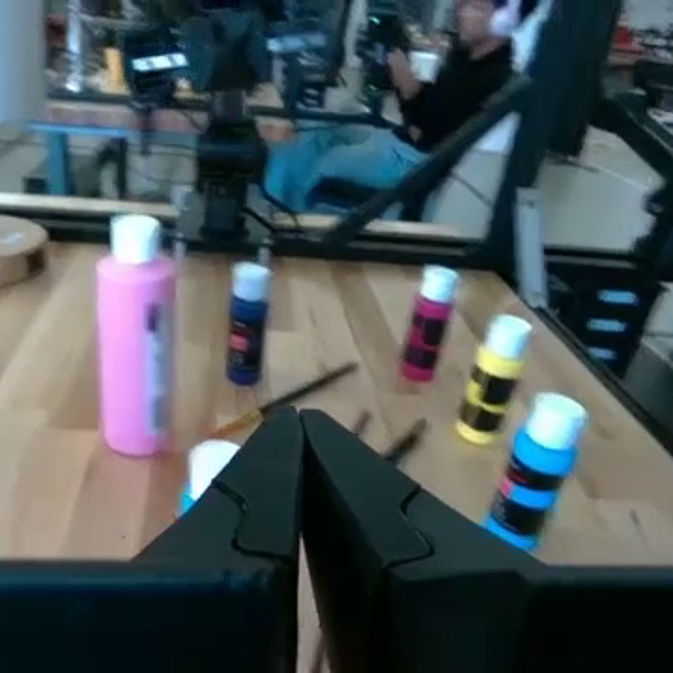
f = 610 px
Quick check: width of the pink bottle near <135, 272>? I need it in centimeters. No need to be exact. 5 centimeters
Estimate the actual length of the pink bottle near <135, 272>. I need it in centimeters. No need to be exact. 16 centimeters
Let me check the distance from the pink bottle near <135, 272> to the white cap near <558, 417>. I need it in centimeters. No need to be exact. 25 centimeters
